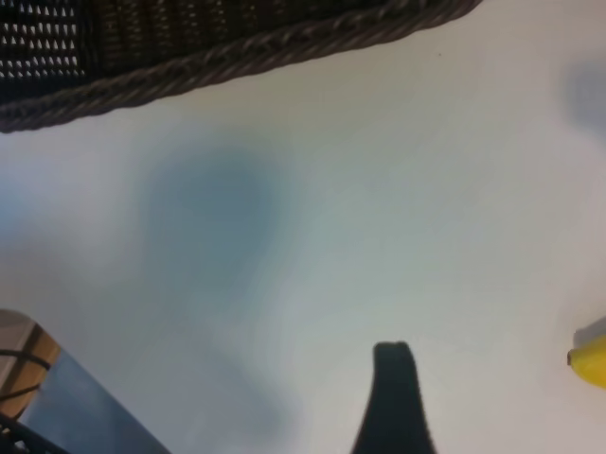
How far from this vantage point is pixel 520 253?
0.846 feet

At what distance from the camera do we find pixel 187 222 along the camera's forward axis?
12.48 inches

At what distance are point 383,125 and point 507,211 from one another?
82 millimetres

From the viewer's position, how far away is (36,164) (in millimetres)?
354

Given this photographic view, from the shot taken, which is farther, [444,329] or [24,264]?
[24,264]

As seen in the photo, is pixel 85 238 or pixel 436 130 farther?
pixel 85 238

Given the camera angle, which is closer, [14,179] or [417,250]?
[417,250]

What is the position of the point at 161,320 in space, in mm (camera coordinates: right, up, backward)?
(-95, -68, -321)

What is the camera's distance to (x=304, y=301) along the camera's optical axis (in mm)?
292

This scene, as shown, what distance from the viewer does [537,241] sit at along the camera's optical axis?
25.6 cm

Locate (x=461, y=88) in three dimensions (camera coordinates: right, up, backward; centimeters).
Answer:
(8.5, 7.0, -26.7)

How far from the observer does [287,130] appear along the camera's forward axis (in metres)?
0.297

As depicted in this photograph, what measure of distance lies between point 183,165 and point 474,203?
18.2 cm

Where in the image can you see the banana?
[591,360]

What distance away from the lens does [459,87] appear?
26.7 cm

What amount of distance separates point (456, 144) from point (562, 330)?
0.111 m

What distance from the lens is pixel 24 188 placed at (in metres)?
0.357

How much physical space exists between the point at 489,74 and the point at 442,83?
24 mm
